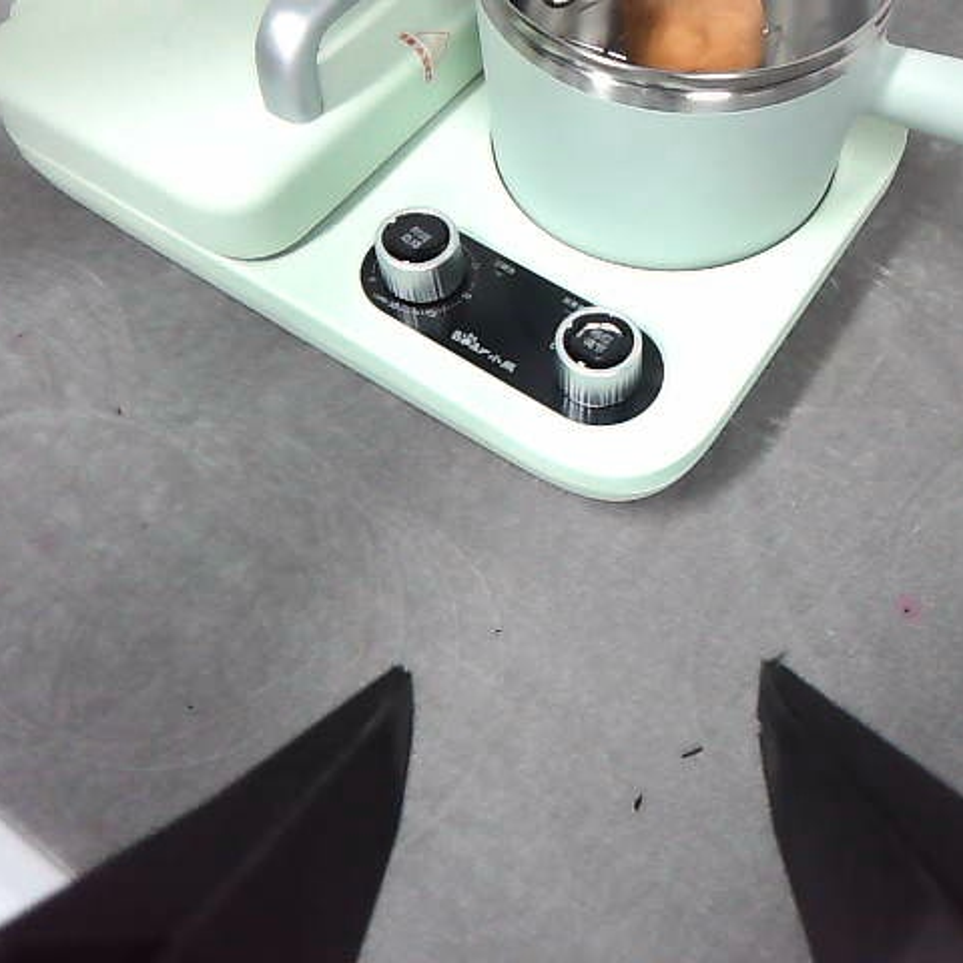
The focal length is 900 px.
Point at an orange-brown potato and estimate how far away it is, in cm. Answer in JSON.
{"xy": [673, 35], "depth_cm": 33.0}
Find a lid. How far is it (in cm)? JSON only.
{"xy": [141, 95], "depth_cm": 36.4}
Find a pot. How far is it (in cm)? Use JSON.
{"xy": [645, 165], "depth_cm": 32.4}
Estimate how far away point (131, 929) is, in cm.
6.7
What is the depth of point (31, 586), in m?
0.361
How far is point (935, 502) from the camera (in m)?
0.386
